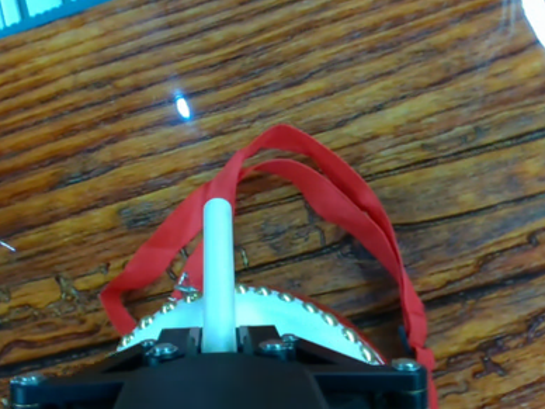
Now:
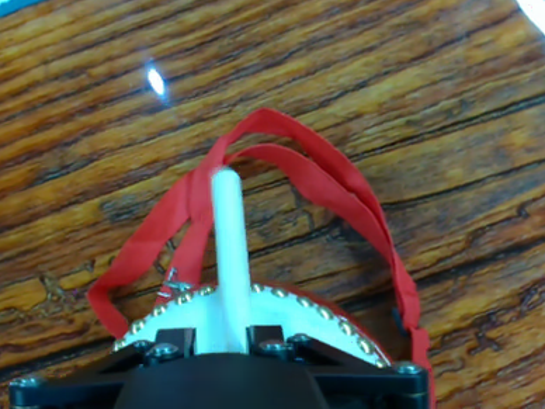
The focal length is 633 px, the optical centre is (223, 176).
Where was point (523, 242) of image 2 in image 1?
[532, 269]
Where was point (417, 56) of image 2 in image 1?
[435, 82]
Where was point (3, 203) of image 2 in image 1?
[25, 203]
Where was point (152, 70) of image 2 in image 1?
[176, 85]
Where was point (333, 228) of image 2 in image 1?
[344, 245]
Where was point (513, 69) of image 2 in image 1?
[528, 99]
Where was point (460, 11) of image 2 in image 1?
[479, 41]
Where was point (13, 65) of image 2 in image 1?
[44, 73]
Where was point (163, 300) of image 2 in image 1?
[173, 301]
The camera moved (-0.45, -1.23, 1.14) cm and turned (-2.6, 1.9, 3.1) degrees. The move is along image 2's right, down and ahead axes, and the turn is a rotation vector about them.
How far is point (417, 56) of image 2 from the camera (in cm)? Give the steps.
Match in image 1: (435, 82)
Lens distortion: small
Corrected for the turn = (435, 82) rotated by (2.6, -1.9, -3.1) degrees = (407, 43)
Disparity in y = 43 − 56 = -13 px
Pixels from centre = 43 − 176 = -133 px
Depth = (focal length × move down − pixels from centre × move ahead) ÷ disparity = (633 × (-1.23) − (-133) × 1.14) ÷ (-13) = (-778.59 − (-151.62)) ÷ (-13) = -626.97 ÷ (-13) = 48.2 cm
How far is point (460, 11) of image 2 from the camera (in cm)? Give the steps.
Match in image 1: (479, 41)
Lens distortion: small
Corrected for the turn = (479, 41) rotated by (2.6, -1.9, -3.1) degrees = (449, -1)
Disparity in y = -1 − 11 = -12 px
Pixels from centre = -1 − 176 = -177 px
Depth = (focal length × move down − pixels from centre × move ahead) ÷ disparity = (633 × (-1.23) − (-177) × 1.14) ÷ (-12) = (-778.59 − (-201.78)) ÷ (-12) = -576.81 ÷ (-12) = 48.1 cm
